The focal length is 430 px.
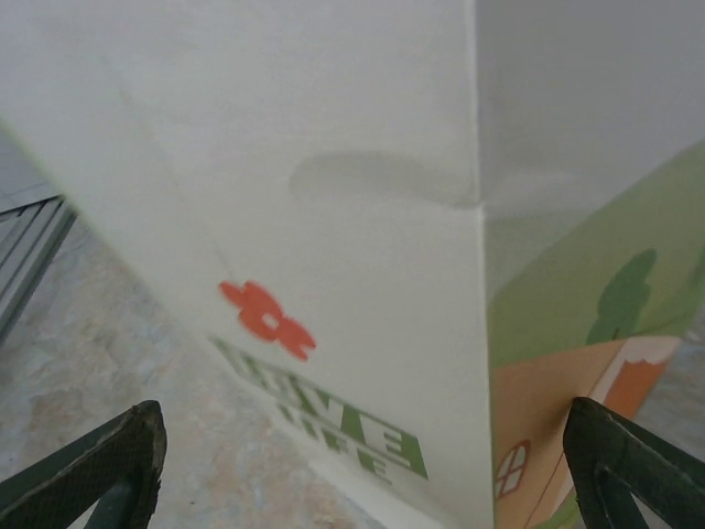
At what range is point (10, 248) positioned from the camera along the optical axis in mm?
501

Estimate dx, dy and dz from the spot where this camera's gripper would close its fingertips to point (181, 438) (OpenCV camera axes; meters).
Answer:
(-0.111, 0.073, 0.172)

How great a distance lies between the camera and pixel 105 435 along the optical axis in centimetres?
7.4

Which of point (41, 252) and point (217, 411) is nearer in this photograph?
point (217, 411)

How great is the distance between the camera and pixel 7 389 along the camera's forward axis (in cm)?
33.3

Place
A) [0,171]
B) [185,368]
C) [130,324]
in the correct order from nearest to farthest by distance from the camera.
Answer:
1. [185,368]
2. [130,324]
3. [0,171]

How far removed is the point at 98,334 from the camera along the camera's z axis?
0.35 m

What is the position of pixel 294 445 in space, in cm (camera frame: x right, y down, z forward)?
(-3.5, 10.3, 24.6)

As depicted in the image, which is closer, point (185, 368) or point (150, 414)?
point (150, 414)

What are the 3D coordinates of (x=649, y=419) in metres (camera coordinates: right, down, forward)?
(0.147, 0.077, 0.213)

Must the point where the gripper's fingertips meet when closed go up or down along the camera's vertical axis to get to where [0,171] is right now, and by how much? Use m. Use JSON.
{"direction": "up", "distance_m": 0.153}

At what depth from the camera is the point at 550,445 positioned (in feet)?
0.31

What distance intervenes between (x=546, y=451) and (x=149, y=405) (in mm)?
87

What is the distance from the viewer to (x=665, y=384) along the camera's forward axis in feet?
0.73

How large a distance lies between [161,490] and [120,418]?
0.20 meters

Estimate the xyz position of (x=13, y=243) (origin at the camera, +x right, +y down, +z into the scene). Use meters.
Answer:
(-0.409, -0.026, 0.508)

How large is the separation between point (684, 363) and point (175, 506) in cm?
28.8

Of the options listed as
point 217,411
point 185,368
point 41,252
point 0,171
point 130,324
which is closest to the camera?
point 217,411

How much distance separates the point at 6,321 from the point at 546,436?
0.48 meters

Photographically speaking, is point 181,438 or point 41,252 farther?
point 41,252

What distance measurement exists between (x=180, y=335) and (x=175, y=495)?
0.12 meters

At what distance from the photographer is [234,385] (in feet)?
0.94

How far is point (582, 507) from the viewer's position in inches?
3.43

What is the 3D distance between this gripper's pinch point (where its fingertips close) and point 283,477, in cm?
16.7

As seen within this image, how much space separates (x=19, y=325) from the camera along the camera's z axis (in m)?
0.39

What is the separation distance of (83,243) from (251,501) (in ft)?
1.24
